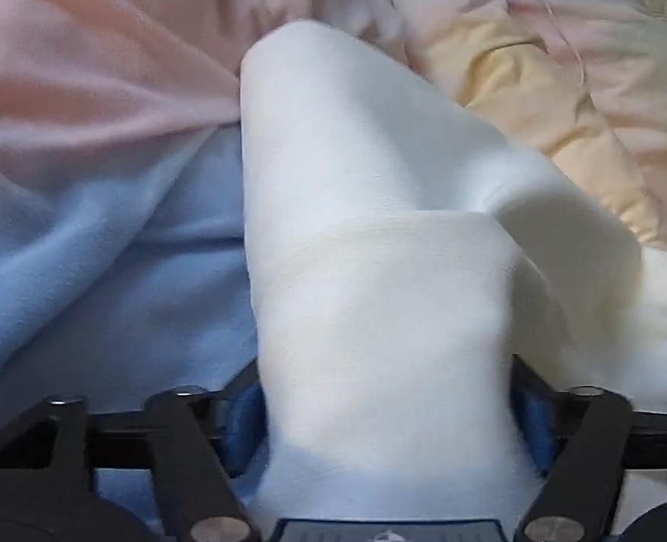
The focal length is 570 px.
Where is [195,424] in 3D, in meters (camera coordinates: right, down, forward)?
(-0.024, 0.026, 0.094)

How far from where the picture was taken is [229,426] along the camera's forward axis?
103 mm

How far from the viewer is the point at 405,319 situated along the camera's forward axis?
12.0 centimetres

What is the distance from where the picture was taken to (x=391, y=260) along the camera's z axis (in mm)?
127

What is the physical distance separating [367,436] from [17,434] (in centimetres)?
6.3

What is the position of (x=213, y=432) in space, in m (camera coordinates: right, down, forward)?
(-0.022, 0.029, 0.101)

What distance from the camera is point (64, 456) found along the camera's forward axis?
0.261 feet

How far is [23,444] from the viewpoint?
8.4cm

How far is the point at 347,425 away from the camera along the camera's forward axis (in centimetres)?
10.8

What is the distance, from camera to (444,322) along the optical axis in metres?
0.12

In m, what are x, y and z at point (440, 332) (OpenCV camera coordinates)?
(0.022, 0.013, 0.117)

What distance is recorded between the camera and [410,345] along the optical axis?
116 millimetres

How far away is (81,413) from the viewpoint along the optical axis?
9.3 centimetres
